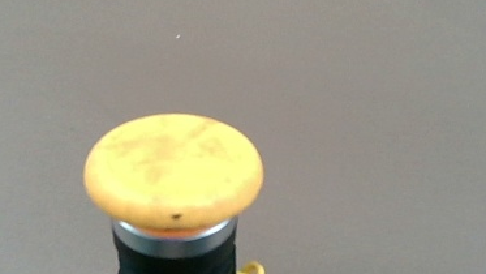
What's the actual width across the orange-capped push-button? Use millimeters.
37 millimeters
